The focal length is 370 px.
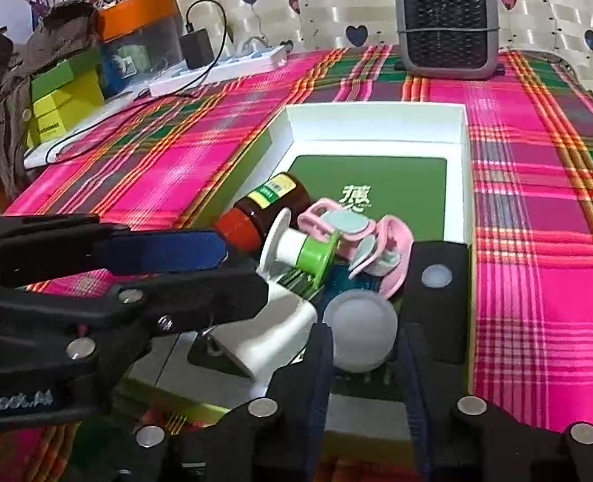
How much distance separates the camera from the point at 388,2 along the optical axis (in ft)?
2.019

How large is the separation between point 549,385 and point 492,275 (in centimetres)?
6.6

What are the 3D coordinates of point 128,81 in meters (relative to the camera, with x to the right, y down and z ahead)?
(-0.439, -0.391, 0.814)

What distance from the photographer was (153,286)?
4.23 inches

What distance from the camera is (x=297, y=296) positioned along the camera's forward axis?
0.549ft

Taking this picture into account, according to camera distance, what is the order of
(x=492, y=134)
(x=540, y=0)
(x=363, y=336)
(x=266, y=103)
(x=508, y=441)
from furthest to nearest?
1. (x=540, y=0)
2. (x=266, y=103)
3. (x=492, y=134)
4. (x=363, y=336)
5. (x=508, y=441)

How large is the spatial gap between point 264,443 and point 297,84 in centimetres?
45.4

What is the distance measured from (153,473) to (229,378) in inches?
4.21

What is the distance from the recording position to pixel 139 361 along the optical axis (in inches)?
7.29

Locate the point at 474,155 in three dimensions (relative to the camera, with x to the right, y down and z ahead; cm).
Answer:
(13.3, -6.6, 25.4)

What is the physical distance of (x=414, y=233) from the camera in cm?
20.5

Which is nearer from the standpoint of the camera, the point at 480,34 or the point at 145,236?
the point at 145,236

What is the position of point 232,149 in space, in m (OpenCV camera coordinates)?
(-0.063, -0.087, 0.349)

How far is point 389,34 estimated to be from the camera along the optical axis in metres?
0.661

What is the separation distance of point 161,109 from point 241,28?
0.347 metres

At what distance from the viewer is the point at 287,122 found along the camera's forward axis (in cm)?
30.0

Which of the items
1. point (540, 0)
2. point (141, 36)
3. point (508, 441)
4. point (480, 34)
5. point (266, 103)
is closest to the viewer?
point (508, 441)

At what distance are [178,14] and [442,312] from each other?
101.2 cm

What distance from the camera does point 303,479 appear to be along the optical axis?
0.222 ft

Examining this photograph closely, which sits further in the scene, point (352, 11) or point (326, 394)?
point (352, 11)

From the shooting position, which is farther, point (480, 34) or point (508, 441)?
point (480, 34)

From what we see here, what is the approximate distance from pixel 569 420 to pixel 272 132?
0.869 feet

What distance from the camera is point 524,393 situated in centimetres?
12.1
